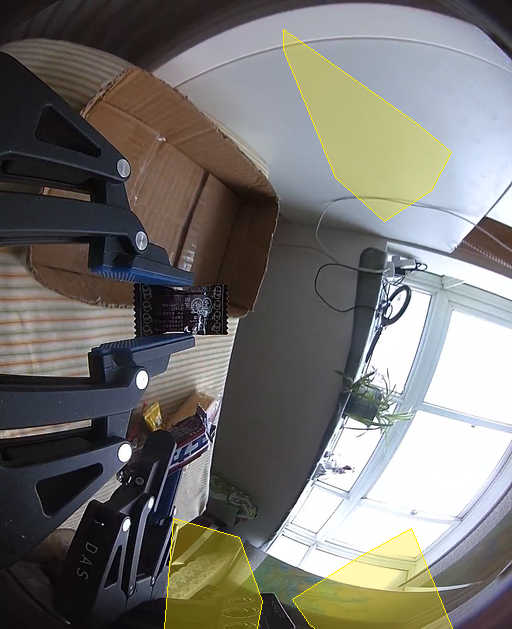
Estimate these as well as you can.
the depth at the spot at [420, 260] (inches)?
The spot at [420, 260] sits about 26.5 in away.
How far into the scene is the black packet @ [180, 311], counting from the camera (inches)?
It's roughly 4.7 in from the lens.
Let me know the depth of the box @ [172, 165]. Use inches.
The depth is 8.5 in.
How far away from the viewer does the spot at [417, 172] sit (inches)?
About 9.7 in from the camera.
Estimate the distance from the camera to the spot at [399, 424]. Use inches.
Roughly 46.6 in from the viewpoint.
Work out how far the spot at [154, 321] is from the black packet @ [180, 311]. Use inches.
Around 0.6 in, point to point.
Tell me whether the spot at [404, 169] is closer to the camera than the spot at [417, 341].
yes
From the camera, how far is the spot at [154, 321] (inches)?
Estimated at 4.4 in.
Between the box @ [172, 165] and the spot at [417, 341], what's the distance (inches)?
Around 58.3 in, point to point.
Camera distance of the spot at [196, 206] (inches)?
Roughly 10.2 in.
